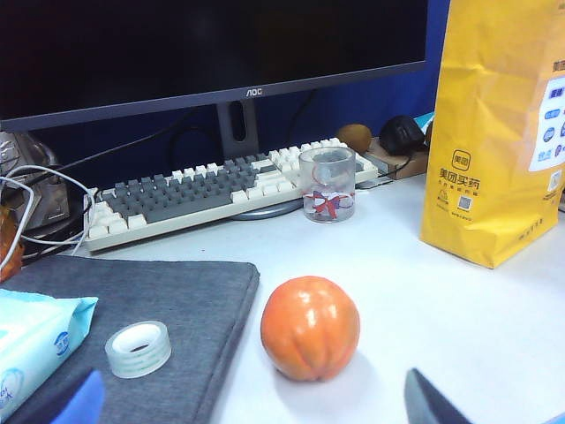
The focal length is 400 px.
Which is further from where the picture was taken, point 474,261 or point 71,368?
point 474,261

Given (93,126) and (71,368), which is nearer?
(71,368)

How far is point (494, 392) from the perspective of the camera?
29.3 centimetres

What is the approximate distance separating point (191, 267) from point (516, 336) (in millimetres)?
321

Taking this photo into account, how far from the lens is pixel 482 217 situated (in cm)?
41.8

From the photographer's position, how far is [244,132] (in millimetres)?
697

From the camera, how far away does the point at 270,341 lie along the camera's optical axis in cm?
28.9

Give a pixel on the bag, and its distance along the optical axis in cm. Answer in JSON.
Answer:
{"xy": [503, 132], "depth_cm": 37.3}

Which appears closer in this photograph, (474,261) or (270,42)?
(474,261)

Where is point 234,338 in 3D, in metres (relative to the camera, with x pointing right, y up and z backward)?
(-0.048, -0.109, -0.347)

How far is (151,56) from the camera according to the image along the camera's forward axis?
1.679 ft

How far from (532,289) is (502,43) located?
9.18 inches

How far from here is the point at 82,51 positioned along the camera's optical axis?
1.570ft

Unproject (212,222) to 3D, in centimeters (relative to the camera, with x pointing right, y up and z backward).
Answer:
(-11.8, -1.4, -60.6)

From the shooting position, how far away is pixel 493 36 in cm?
35.3

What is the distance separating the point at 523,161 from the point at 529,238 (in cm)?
12.0

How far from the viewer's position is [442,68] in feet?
1.307

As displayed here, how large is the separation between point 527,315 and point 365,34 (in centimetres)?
46.2

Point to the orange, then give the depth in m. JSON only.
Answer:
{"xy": [309, 328], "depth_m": 0.278}
